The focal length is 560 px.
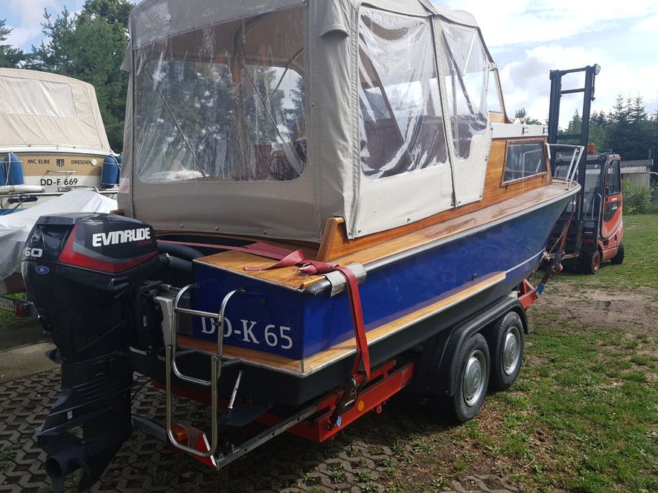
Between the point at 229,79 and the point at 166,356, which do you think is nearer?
the point at 166,356

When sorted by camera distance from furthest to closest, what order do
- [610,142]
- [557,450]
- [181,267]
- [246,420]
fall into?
1. [610,142]
2. [557,450]
3. [181,267]
4. [246,420]

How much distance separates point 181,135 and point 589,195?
7.60 meters

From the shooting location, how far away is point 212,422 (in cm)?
228

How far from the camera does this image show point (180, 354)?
2.64 meters

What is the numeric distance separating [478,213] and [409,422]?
154 centimetres

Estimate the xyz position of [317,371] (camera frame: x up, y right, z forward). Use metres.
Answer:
(-0.54, -0.05, 2.42)

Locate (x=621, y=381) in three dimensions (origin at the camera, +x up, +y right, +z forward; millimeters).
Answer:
(-1099, 2376, 4525)

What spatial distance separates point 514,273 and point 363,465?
2114 mm

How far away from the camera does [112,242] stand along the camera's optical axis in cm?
262

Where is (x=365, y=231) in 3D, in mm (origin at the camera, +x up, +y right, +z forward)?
(78, 194, 2940)

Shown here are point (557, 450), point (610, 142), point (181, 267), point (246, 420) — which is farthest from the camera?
point (610, 142)

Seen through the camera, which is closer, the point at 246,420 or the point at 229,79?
the point at 246,420

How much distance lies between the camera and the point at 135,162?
12.3 feet

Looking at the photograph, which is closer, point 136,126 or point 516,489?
point 516,489

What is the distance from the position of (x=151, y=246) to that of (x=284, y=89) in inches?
44.1

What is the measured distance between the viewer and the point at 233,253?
2.82m

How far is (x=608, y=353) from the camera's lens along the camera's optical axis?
205 inches

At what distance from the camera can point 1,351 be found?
5570 mm

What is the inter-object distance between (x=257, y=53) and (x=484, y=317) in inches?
92.4

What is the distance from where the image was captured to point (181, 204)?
3447 mm

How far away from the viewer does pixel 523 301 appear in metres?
5.07

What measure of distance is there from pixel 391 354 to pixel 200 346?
1006mm
